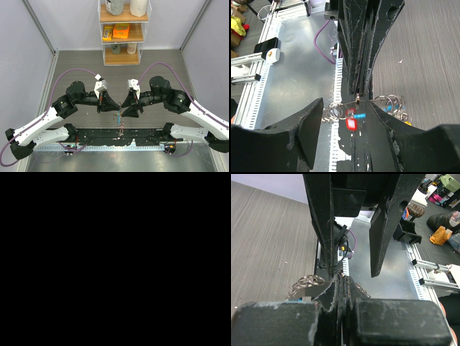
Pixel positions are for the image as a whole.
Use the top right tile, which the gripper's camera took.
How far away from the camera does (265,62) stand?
677mm

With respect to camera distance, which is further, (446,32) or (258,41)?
(258,41)

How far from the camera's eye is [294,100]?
549mm

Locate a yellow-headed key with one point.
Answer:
(407, 122)

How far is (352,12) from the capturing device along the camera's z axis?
10.4 centimetres

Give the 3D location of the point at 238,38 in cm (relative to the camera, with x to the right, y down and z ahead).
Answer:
(-169.3, -74.0, 218.6)

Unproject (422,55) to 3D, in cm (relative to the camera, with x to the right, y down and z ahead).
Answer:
(26.1, -10.4, 47.1)

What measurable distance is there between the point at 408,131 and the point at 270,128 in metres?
0.069

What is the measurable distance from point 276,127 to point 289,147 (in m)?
0.017

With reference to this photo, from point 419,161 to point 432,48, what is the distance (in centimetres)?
52.6

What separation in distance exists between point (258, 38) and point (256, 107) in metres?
1.961

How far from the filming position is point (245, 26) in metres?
2.265

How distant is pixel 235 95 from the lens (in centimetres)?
177.8

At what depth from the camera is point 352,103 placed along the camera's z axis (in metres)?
0.472

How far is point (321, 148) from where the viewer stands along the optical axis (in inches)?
17.82

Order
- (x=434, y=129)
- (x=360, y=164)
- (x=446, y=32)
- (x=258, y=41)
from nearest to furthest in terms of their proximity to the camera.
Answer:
(x=434, y=129) → (x=360, y=164) → (x=446, y=32) → (x=258, y=41)

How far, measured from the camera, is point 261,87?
2.053 ft

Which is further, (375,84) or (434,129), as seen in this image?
(375,84)

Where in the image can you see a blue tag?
(360, 115)

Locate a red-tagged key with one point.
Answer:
[351,123]
